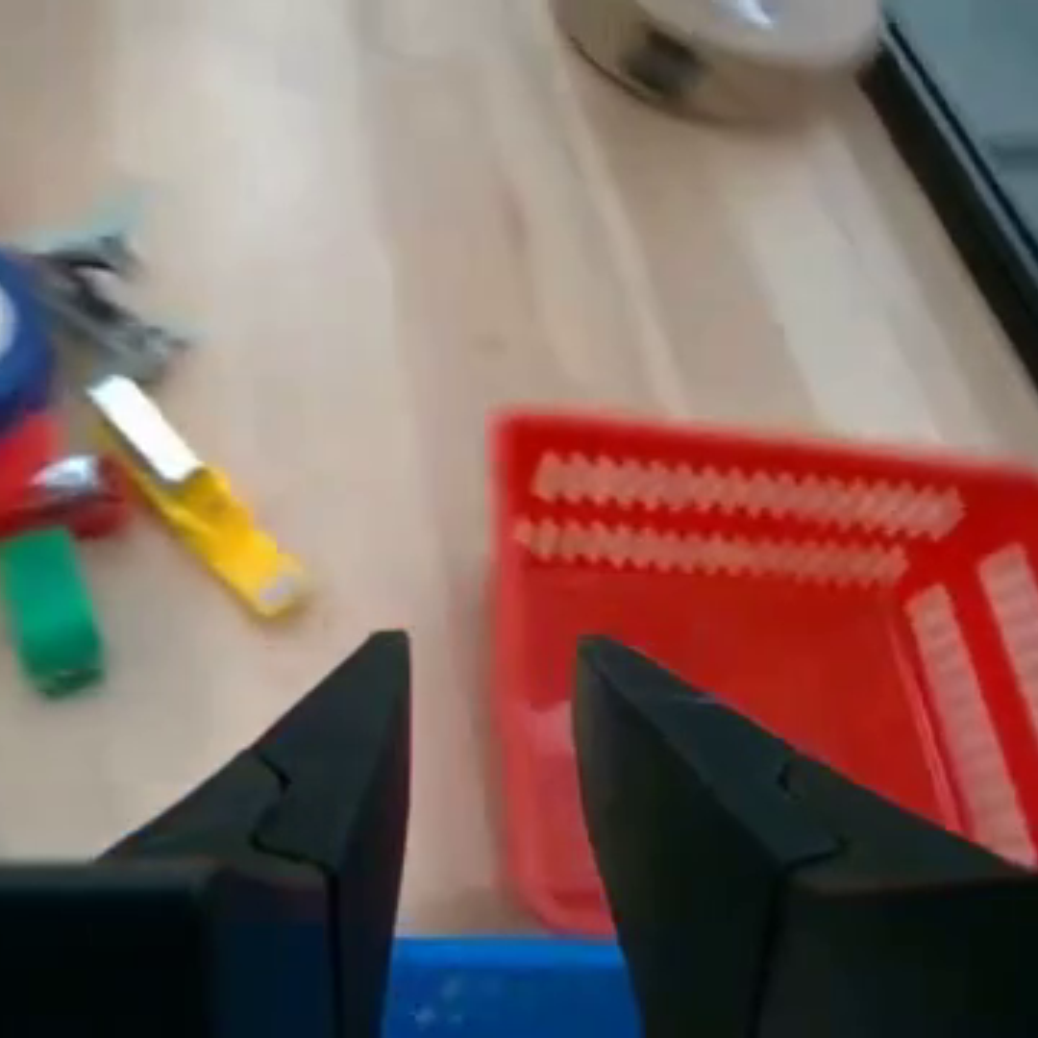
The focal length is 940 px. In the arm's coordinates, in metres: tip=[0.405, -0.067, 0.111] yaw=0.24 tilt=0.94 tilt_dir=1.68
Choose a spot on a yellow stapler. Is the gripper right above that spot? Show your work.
Yellow stapler: pixel (191, 503)
Where the gripper would land: (357, 885)
Error right in the image ≈ -0.048 m
Error up in the image ≈ 0.091 m
Image right, in the arm's axes = (cos(yaw), sin(yaw)) = (cos(0.24), sin(0.24)) = (0.971, 0.238)
Image up, in the arm's axes = (-sin(yaw), cos(yaw)) = (-0.238, 0.971)
Move = error right × image right + error up × image up = -0.048 × (0.971, 0.238) + 0.091 × (-0.238, 0.971) = (-0.068, 0.077) m
Target = tip + move = (0.405, -0.067) + (-0.068, 0.077) = (0.337, 0.010) m
Length of the move = √((-0.068)² + 0.077²) = 0.103 m
Lined up (within 0.02 m)? 0.103 ≥ 0.02, so no
